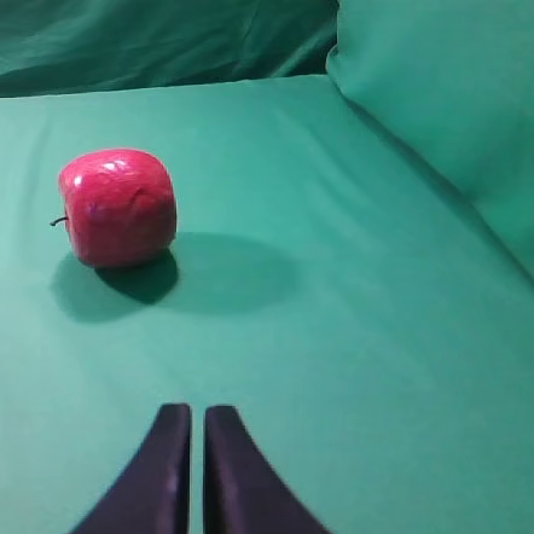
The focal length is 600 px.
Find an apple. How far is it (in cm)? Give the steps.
Pixel: (117, 205)
Edge pixels: (114, 149), (114, 267)
Apparent size = 267 − 149 = 118 px
Real size ≈ 7.5 cm
Depth = focal length × real size ÷ apparent size = 600 × 7.5 ÷ 118 = 38.1 cm
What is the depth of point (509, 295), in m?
0.356
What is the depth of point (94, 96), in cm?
66.5
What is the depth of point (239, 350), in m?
0.333
